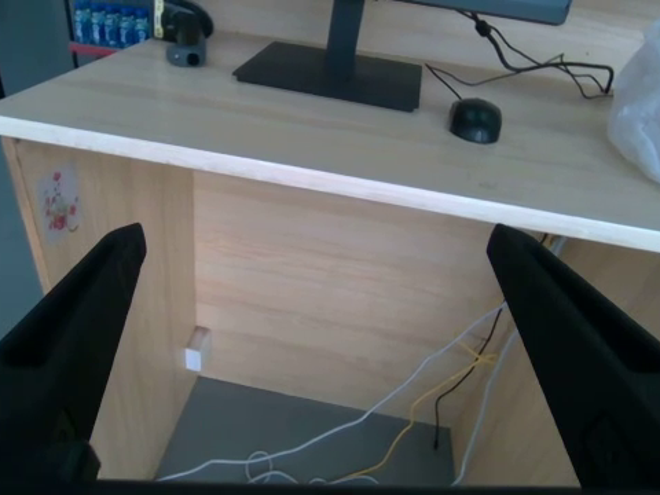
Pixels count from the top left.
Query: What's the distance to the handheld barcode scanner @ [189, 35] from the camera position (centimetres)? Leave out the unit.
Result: 55.4
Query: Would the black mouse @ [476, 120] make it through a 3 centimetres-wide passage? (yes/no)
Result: no
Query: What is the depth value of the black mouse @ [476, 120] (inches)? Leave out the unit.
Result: 17.6
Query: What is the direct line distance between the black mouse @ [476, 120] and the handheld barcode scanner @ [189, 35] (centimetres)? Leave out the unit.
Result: 36.1
